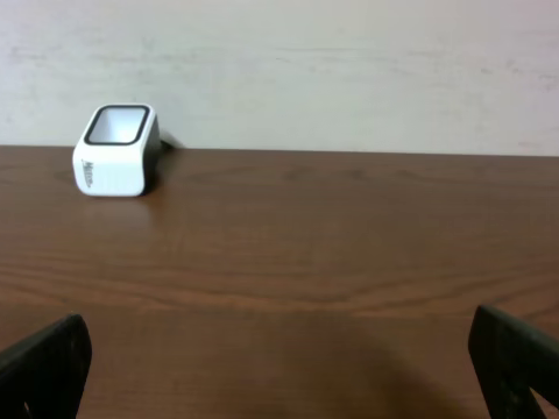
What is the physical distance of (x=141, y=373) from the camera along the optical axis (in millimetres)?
265

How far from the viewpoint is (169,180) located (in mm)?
510

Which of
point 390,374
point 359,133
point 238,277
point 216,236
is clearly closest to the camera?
point 390,374

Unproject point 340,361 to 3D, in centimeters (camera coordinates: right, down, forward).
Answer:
(4.4, 11.0, 27.5)

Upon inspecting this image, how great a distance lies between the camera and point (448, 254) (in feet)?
1.25

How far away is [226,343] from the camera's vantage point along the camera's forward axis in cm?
28.7

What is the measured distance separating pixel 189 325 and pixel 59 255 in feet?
0.56

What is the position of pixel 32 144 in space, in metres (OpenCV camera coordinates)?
(-0.410, -0.107, 0.612)

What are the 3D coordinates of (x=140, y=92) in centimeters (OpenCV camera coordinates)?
(-21.0, -17.6, 56.3)

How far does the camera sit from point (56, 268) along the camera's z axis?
0.36m

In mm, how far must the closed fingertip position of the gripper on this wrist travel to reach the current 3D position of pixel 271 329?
212

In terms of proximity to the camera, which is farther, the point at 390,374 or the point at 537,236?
the point at 537,236

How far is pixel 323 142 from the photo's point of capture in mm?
596

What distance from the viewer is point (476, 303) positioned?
0.33 metres

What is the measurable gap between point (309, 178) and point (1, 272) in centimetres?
36.3

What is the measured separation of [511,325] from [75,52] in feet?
2.05

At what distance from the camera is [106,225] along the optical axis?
421mm

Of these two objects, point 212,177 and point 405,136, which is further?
point 405,136

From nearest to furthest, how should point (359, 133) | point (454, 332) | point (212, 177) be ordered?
point (454, 332), point (212, 177), point (359, 133)

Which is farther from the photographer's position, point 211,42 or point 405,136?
point 405,136

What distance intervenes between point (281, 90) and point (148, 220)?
27.3 centimetres

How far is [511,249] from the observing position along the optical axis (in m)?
0.39

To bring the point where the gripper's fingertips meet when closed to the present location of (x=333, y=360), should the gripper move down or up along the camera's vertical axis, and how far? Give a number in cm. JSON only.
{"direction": "down", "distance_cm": 7.5}

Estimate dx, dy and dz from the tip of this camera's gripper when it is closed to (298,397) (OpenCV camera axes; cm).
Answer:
(1.5, 9.0, 15.6)

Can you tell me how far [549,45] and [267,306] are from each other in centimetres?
52.1

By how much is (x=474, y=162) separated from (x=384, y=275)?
1.053ft

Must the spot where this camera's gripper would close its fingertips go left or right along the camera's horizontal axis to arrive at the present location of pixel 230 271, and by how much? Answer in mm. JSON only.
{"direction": "left", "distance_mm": 45}
